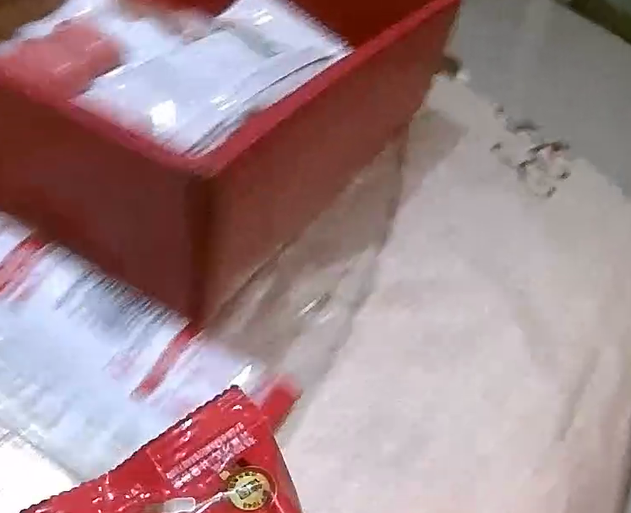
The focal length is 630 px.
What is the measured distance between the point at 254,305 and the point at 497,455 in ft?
0.313

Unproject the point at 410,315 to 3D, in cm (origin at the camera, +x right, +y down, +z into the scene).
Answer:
(3.4, 2.0, 22.5)

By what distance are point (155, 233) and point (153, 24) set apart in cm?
13.1

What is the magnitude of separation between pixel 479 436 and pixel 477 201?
11.8cm

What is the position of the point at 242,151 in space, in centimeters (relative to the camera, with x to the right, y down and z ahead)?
(-1.7, -2.5, 14.8)

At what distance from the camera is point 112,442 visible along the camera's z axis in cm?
15.3

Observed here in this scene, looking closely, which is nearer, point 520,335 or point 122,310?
point 122,310

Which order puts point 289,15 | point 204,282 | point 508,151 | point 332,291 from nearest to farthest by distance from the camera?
point 204,282
point 332,291
point 289,15
point 508,151

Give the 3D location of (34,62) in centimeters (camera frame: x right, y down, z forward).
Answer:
(-10.0, -7.7, 21.3)

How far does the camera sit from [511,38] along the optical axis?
125.2 centimetres

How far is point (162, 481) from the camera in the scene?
0.410 ft

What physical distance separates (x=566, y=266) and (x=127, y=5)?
221 mm

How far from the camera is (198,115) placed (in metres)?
0.194

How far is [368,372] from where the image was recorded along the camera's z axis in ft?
0.668

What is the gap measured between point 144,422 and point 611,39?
172.9 cm

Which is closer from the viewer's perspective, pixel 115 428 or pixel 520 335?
pixel 115 428

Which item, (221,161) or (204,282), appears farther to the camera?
(204,282)

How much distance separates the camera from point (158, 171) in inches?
5.75

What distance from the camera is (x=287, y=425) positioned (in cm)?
18.1

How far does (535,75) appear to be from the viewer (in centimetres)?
114.4

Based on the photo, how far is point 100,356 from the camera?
171 millimetres

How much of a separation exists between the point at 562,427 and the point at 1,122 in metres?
0.212

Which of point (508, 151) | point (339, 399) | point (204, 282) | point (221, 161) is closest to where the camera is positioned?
point (221, 161)
